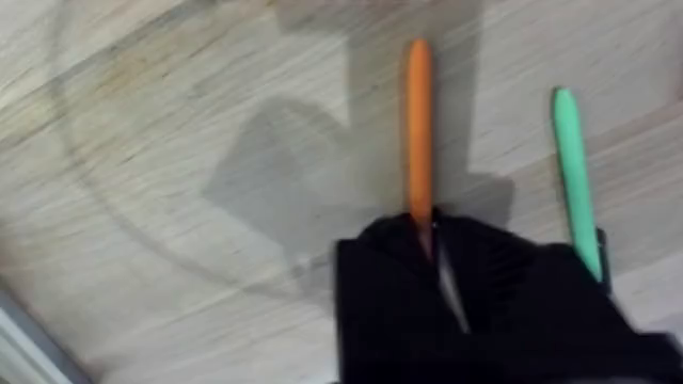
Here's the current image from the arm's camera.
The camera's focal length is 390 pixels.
pixel column 642, row 100 depth (from camera)	183 mm
the orange pen at column 418, row 128 depth from viewpoint	177 mm
distance camera to pixel column 636, row 275	224 mm
pixel column 480, row 180 depth from viewpoint	198 mm
sensor-to-pixel column 340, row 214 distance	205 mm
pixel column 58, row 316 depth (from camera)	228 mm
pixel column 673, row 99 z-depth	183 mm
